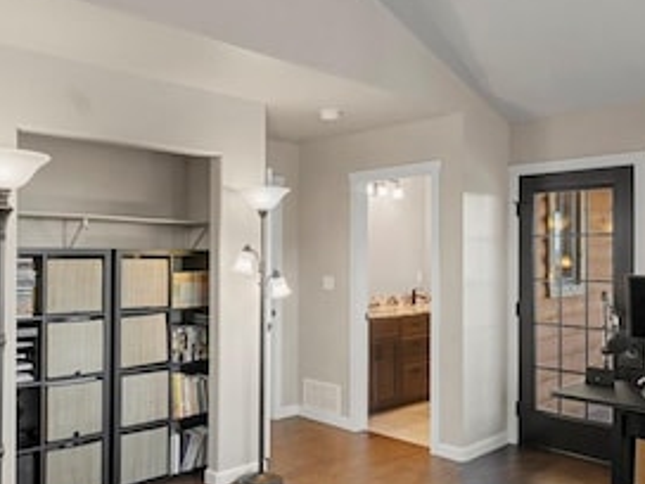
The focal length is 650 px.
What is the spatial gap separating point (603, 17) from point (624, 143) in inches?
43.8

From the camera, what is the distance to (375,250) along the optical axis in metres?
6.91

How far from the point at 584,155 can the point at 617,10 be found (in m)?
1.29

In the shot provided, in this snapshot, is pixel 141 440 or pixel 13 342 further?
pixel 141 440

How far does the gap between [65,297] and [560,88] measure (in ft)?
11.6

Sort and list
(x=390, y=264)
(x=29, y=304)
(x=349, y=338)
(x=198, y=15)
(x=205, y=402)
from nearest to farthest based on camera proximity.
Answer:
(x=198, y=15) < (x=29, y=304) < (x=205, y=402) < (x=349, y=338) < (x=390, y=264)

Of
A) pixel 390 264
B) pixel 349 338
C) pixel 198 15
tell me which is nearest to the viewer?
pixel 198 15

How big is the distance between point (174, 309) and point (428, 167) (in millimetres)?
2169

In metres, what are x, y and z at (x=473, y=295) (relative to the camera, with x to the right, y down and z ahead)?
(1.10, 0.40, 4.77)

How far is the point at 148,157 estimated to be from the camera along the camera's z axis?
4.40 metres

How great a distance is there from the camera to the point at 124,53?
322cm

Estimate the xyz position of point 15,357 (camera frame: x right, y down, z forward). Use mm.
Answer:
(-1590, 599, 3271)

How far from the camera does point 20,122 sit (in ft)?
10.5

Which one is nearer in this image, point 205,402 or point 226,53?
point 226,53

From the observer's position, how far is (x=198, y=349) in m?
4.22

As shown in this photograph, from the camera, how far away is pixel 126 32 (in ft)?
9.59

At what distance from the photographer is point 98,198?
415 centimetres

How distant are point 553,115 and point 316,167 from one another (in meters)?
1.97

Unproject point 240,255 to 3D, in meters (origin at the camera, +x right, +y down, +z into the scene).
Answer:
(-0.53, 0.09, 4.10)

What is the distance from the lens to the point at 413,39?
4.14 m

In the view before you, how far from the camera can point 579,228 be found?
485 cm

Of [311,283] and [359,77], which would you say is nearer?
[359,77]

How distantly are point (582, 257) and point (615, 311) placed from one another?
64 cm
